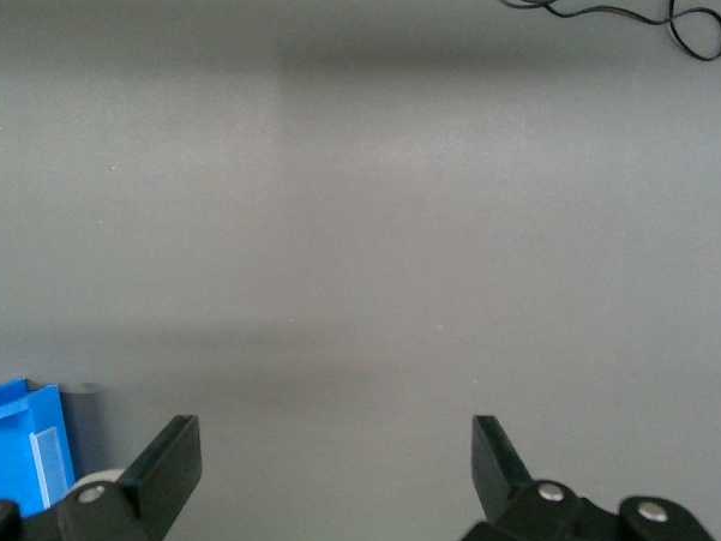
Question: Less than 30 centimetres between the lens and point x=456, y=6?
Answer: No

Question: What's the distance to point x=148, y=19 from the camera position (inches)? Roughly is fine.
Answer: Close to 22 inches.

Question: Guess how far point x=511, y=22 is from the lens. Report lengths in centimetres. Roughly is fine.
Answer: Roughly 54 centimetres from the viewpoint.

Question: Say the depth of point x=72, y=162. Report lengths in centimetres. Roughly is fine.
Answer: Estimated at 57 centimetres.

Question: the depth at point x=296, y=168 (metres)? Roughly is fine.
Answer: Roughly 0.57 metres from the viewpoint.

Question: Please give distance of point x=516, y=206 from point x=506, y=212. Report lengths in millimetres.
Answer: About 14 millimetres apart.

